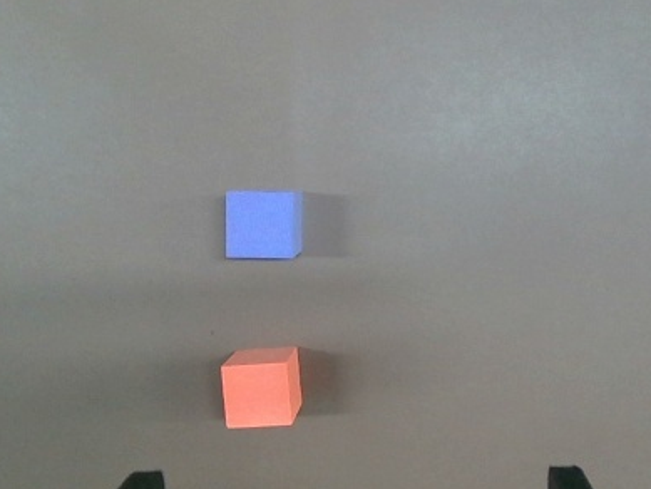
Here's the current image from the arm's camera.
depth reading for the orange block at <261, 387>: 61.1 cm
the purple block at <265, 223> compared to the spot at <52, 340>, nearer: The purple block at <265, 223>
distance the orange block at <261, 387> to the purple block at <265, 223>: 15.2 cm
the spot at <275, 447> z-depth: 68.3 cm
the spot at <347, 29> camera range: 62.6 cm
true distance the spot at <114, 10> to the spot at <228, 293>: 29.7 cm
the spot at <228, 293> depth from viewpoint: 67.0 cm
